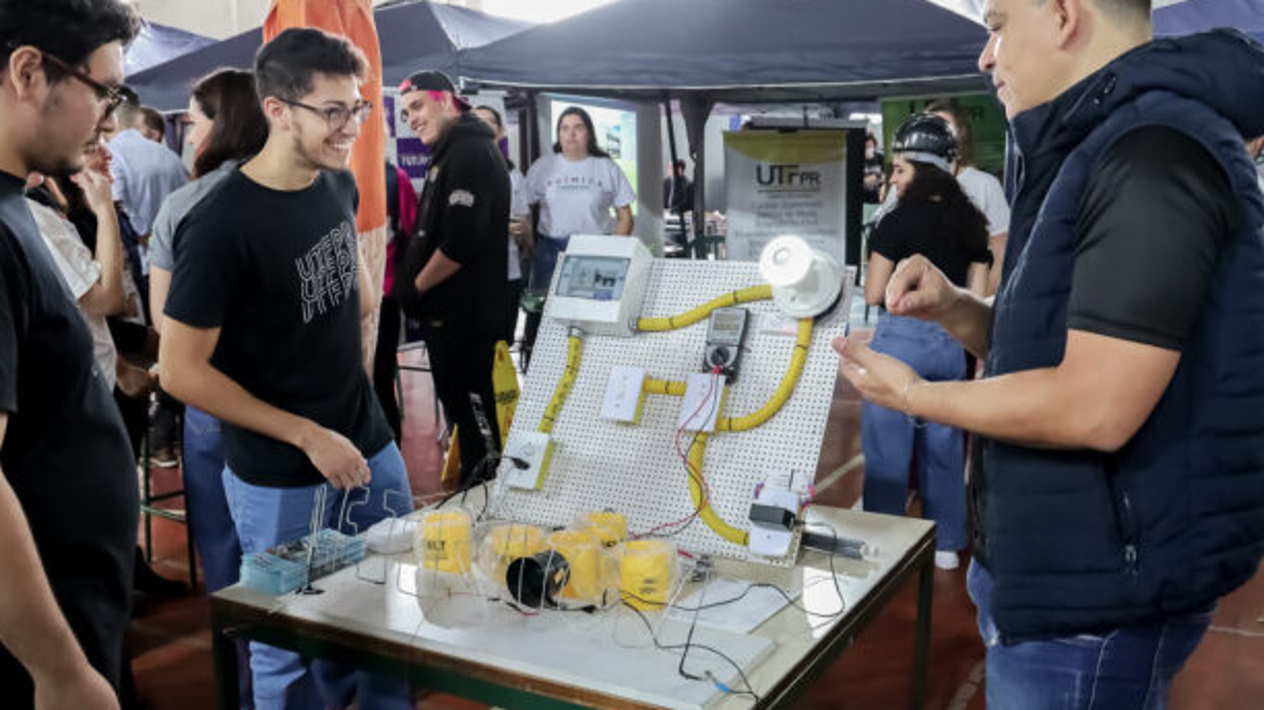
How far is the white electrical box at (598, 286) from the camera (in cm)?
209.0
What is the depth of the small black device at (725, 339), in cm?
195.4
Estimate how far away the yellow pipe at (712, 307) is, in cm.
201.6
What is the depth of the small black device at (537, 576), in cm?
164.1
